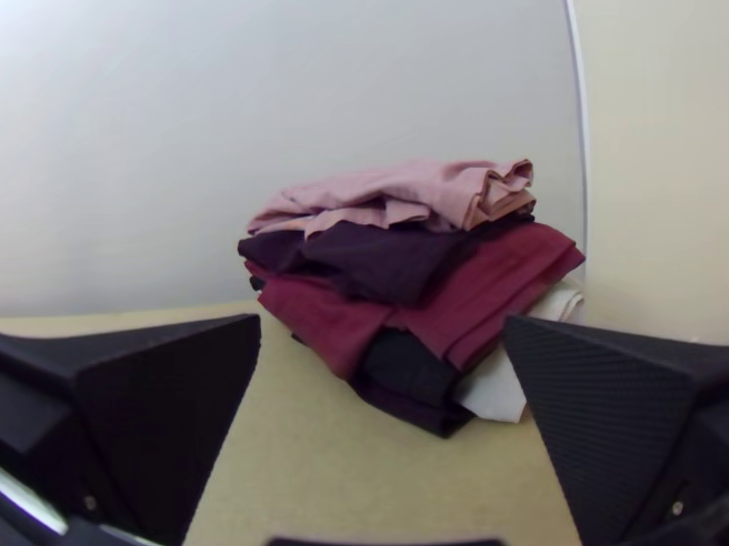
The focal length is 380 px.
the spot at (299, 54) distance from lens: 527 millimeters
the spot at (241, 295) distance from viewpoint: 630 millimeters
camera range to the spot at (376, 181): 303 millimeters
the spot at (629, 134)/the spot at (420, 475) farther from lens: The spot at (629, 134)
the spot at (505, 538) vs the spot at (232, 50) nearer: The spot at (505, 538)
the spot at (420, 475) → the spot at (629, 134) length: 633 millimeters
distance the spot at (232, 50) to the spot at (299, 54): 112 millimeters
